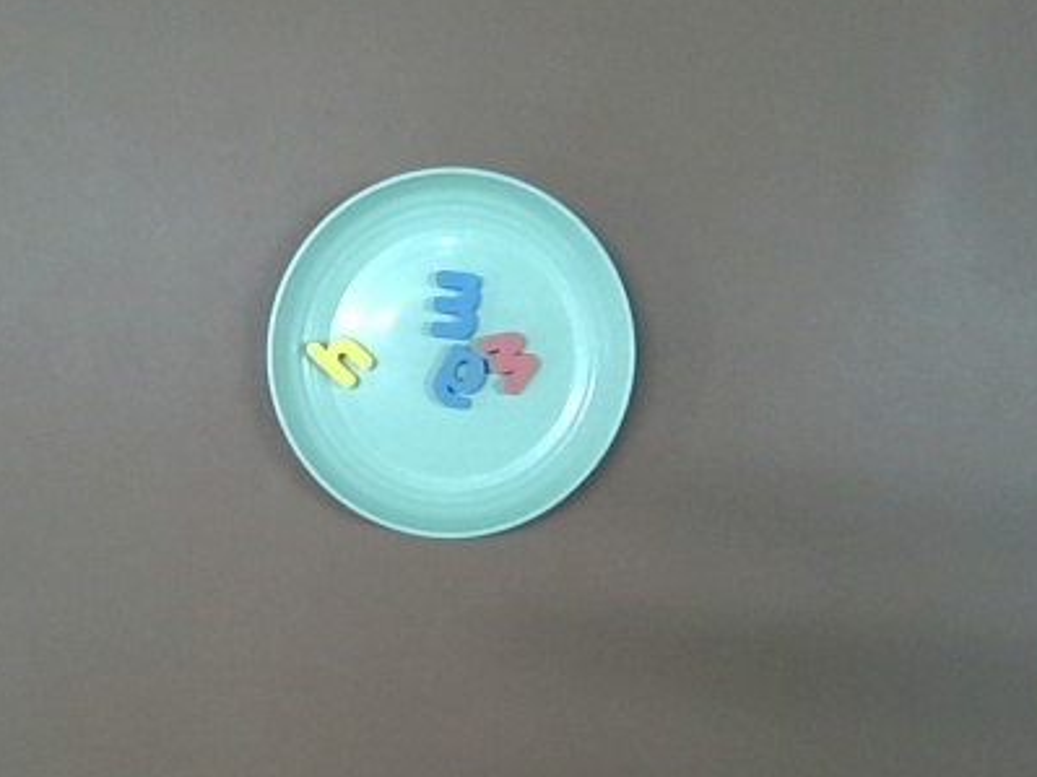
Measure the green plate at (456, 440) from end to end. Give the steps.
True span ≈ 19.8 cm
Opposite edges: (450, 170), (450, 536)
Span in pixels = 536 - 170 = 366 px
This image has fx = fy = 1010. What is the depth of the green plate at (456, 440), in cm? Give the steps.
Depth = focal length × true span / span in pixels = 1010 × 19.8 / 366 = 54.6 cm
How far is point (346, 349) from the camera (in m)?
0.564
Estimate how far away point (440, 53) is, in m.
0.552
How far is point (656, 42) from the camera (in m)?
0.545
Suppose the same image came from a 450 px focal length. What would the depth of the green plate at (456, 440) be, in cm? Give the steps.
Depth = focal length × true span / span in pixels = 450 × 19.8 / 366 = 24.3 cm
